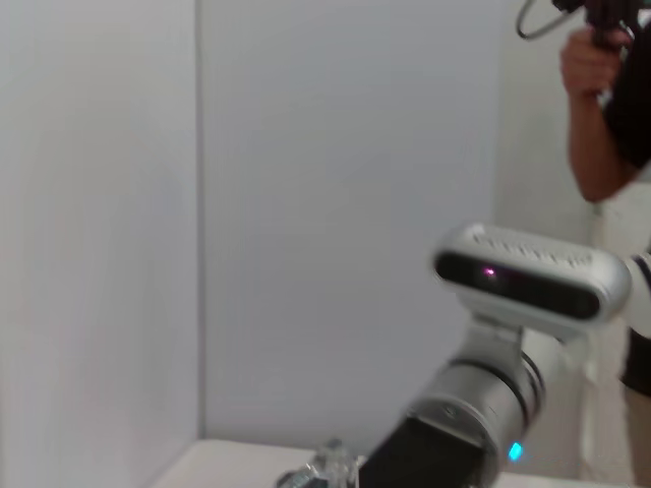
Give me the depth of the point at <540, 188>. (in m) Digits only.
1.33
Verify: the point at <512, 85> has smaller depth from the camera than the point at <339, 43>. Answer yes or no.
No.
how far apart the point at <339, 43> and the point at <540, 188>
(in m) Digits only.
0.75
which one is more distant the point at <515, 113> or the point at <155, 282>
point at <515, 113>
